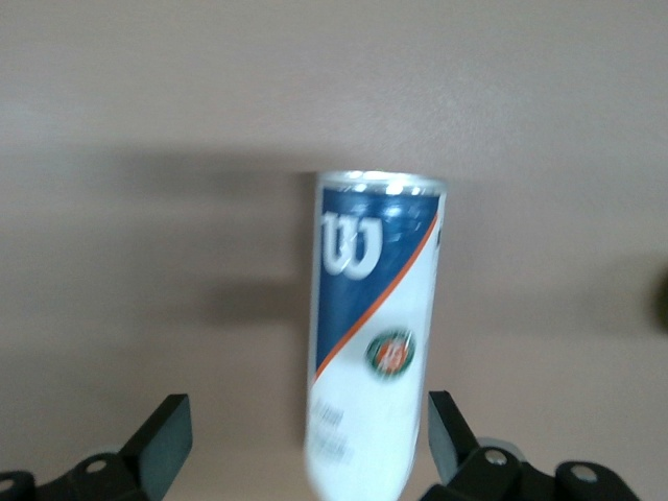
In order to align with the can near (376, 356), should the arm translate left or right?
Right
Tool tip moves 7 cm along its heading. Still short of the can near (376, 356) afterwards? Reply YES or NO.
NO
